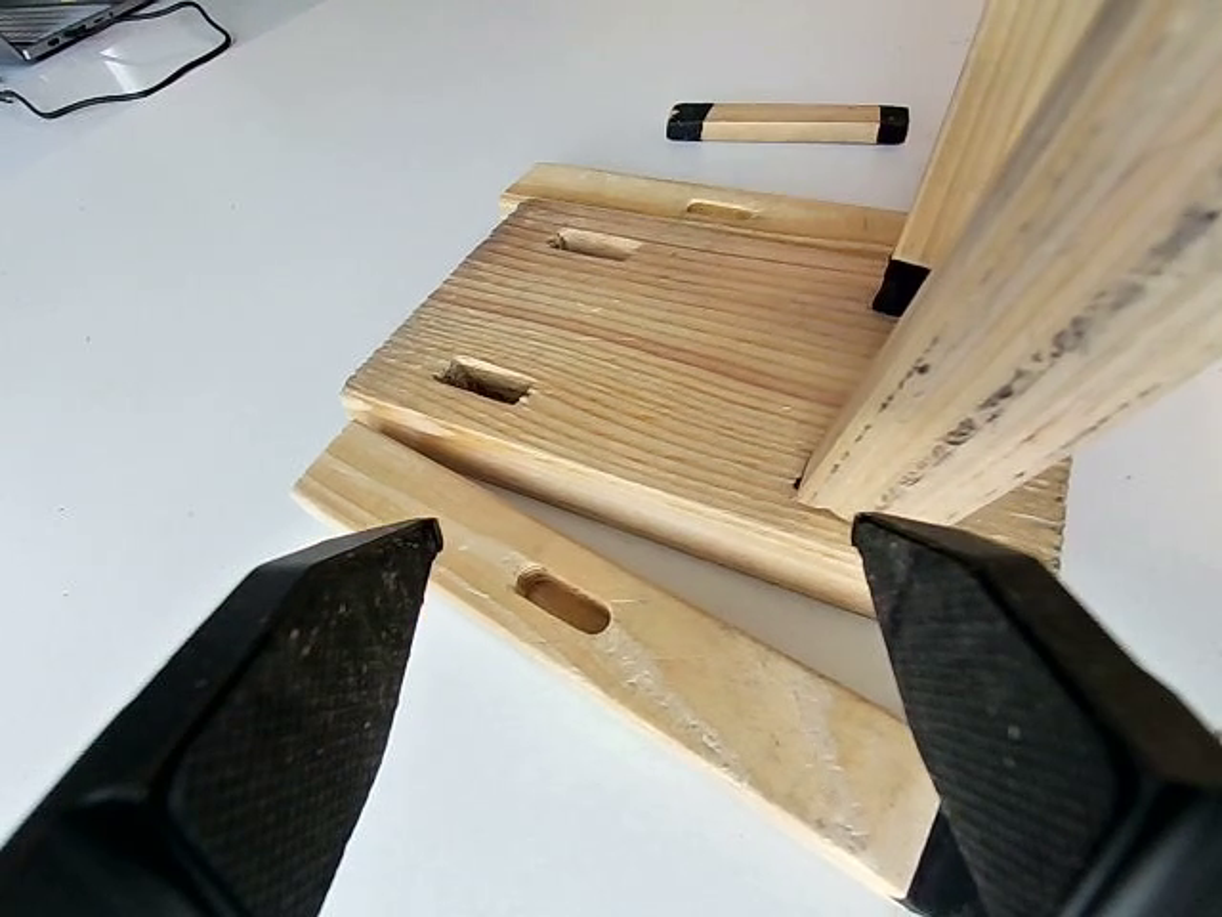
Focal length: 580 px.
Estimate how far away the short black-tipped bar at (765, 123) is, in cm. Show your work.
Physical size ≈ 12.3 cm
Endpoints: (667, 121), (908, 126)
Apparent size = √((908 - 667)² + (126 - 121)²) = 241 px
Distance from the camera = focal length · physical size / apparent size = 580 · 12.3 / 241 = 29.6 cm
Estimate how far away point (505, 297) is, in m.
0.226
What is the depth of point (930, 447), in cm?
10.9
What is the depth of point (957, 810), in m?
0.069
